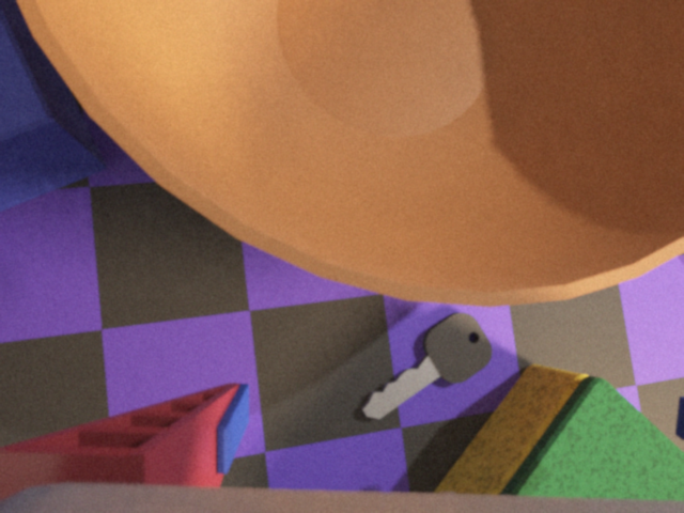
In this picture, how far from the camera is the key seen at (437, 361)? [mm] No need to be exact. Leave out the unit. 165
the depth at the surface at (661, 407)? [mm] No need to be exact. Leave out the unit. 182
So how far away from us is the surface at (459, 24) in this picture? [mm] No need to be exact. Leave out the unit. 179
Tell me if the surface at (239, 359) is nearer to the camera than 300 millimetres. Yes
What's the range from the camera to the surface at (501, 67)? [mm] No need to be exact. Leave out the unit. 179
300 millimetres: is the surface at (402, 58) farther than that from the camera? No
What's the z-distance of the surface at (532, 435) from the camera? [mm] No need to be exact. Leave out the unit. 143
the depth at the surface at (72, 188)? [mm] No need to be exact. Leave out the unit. 155
